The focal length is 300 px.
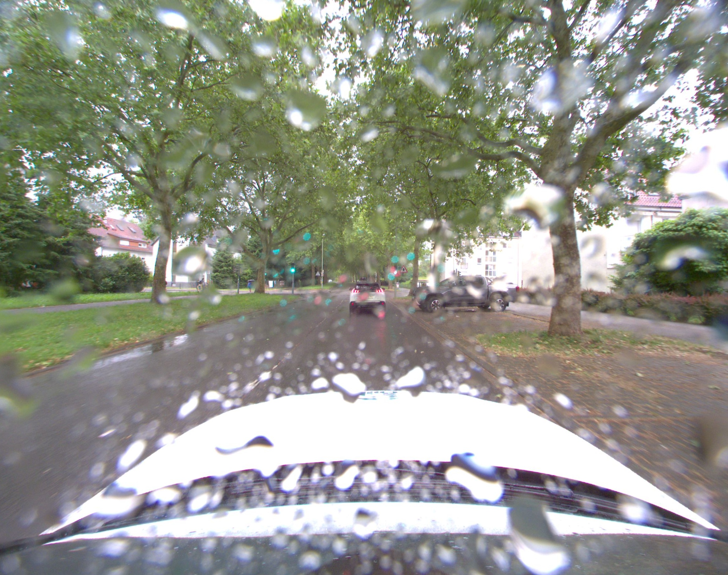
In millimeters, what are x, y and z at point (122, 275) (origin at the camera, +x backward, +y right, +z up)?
(-28410, -22556, 1149)

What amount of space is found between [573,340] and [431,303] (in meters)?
8.07

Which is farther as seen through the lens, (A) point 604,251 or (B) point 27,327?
(A) point 604,251

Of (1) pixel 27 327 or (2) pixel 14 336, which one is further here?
(1) pixel 27 327

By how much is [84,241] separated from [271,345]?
29313 millimetres

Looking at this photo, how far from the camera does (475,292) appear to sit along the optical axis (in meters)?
14.8

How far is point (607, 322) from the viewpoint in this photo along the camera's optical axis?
33.8ft

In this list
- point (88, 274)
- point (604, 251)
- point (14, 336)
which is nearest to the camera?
point (14, 336)

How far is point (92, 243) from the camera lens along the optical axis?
89.7 feet

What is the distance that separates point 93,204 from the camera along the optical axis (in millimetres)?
16836

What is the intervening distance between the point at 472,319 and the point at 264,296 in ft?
58.8

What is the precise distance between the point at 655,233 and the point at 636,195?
498 cm

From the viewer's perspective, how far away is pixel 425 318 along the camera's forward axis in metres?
12.0

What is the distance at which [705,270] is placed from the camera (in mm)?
11343

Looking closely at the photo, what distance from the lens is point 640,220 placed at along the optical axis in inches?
841

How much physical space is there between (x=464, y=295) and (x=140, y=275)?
31189 millimetres

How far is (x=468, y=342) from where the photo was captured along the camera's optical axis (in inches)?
291

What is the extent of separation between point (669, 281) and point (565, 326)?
14.0 metres

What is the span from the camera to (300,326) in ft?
33.6

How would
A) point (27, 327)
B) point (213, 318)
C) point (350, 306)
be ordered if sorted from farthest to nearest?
1. point (350, 306)
2. point (213, 318)
3. point (27, 327)

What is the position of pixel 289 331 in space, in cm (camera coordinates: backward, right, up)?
(-927, -226, -131)

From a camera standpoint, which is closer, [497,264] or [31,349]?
[31,349]

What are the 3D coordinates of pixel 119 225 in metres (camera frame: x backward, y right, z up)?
(-60.49, -48.85, 12.27)
